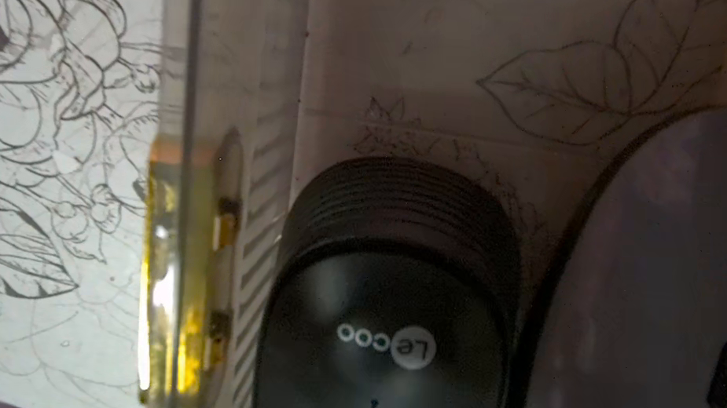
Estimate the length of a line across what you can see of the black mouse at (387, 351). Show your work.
Real size ≈ 5.2 cm
Edge pixels: (263, 329), (507, 373)
Size in the image = √((507 - 263)² + (373 - 329)²) = 248 px
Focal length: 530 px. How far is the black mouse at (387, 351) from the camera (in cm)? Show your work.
Depth = focal length · real size / size in the image = 530 · 5.2 / 248 = 11.1 cm
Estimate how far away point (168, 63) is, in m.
0.143
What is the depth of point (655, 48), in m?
0.137
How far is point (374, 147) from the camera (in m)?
0.147
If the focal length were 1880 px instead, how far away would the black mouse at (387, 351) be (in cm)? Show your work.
Depth = focal length · real size / size in the image = 1880 · 5.2 / 248 = 39.4 cm
